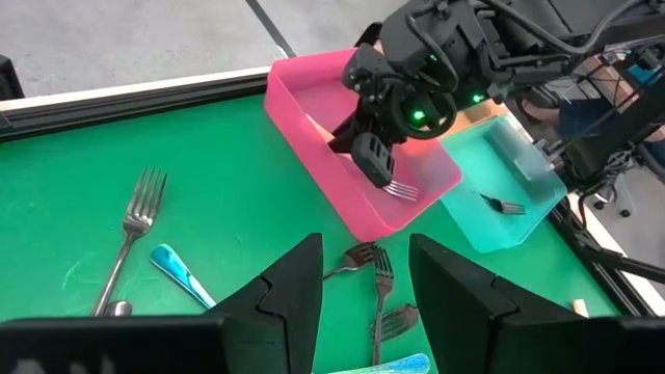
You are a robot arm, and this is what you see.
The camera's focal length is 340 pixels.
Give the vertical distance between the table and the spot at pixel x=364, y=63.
Its height is 15.4 centimetres.
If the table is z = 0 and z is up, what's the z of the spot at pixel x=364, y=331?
It's 0.0 centimetres up.
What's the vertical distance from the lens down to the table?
It's 34.3 centimetres up.
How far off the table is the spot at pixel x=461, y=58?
Its height is 22.2 centimetres.
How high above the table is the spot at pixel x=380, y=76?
Its height is 15.5 centimetres.
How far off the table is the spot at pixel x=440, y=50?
Its height is 22.8 centimetres.
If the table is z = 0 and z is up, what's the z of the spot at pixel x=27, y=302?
It's 0.0 centimetres up.
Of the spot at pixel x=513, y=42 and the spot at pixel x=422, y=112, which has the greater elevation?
The spot at pixel x=513, y=42 is higher.
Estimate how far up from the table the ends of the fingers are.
The drop is 25.4 centimetres.
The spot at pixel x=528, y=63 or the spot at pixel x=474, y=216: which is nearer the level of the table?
It's the spot at pixel x=474, y=216.
